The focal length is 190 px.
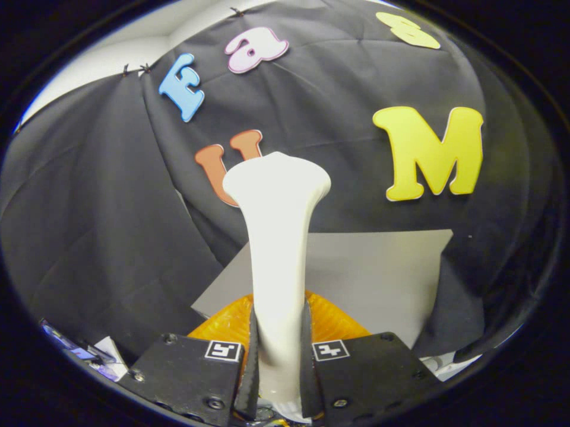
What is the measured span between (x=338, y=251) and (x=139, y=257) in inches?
26.95

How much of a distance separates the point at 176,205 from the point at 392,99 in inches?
34.28

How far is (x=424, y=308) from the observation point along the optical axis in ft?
0.61

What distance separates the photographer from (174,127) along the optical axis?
0.57 meters

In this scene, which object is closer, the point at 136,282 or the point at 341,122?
the point at 341,122

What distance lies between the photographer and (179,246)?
27.63 inches

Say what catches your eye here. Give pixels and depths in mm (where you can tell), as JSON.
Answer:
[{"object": "black cloth wall", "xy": [93, 237]}, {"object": "flat grey sheet", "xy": [372, 273], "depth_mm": 287}, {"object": "garment steamer", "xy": [277, 237]}]

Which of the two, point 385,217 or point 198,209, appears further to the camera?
point 198,209

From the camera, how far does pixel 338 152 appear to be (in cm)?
49.8

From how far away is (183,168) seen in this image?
0.65 m

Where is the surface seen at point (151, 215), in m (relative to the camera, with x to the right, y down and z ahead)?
(-0.511, 0.007, 0.604)

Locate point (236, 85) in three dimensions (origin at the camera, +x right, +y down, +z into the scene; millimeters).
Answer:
(-152, -465, 452)

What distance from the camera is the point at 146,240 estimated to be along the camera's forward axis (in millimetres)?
580

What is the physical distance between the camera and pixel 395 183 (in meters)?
0.47

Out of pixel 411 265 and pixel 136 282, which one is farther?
pixel 136 282

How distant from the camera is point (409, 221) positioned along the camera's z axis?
525 millimetres

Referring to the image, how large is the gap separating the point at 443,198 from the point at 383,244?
33.7 centimetres

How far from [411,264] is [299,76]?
1.926ft
